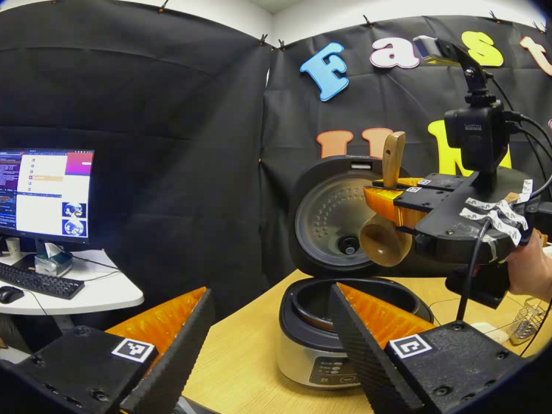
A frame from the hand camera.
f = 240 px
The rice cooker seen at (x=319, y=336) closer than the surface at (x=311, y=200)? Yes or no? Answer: Yes.
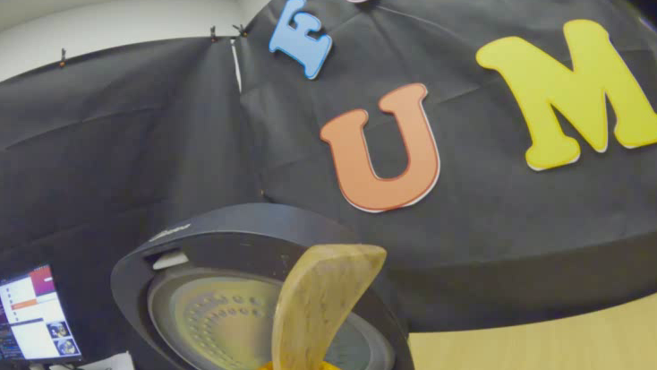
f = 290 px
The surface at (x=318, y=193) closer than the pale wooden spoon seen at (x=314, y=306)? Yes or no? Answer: No.
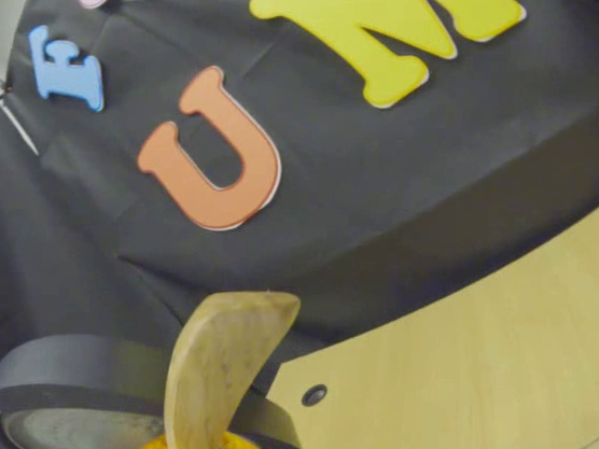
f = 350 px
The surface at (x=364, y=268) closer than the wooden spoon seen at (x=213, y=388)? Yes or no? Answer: No.
